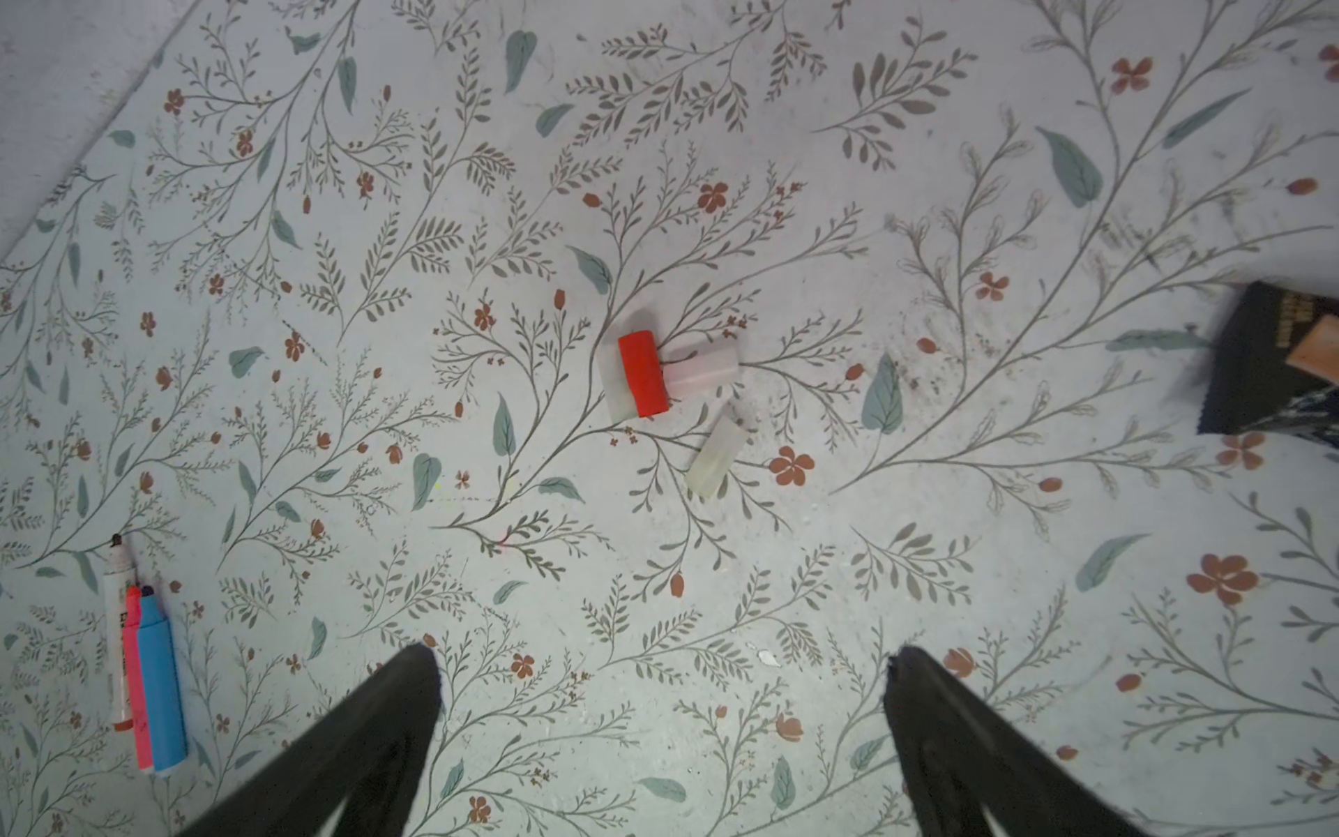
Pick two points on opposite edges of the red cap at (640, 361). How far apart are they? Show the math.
Real size ≈ 3.8 cm
Opposite edges: (634, 333), (653, 415)
Apparent size = √((653 − 634)² + (415 − 333)²) = 84 px
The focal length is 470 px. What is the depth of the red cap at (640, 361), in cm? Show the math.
Distance from the camera = focal length × real size ÷ apparent size = 470 × 3.8 ÷ 84 = 21.3 cm
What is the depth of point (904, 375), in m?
0.205
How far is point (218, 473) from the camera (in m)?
0.321
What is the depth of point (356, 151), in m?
0.284
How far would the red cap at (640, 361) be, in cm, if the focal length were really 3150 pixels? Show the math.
Distance from the camera = focal length × real size ÷ apparent size = 3150 × 3.8 ÷ 84 = 142.5 cm
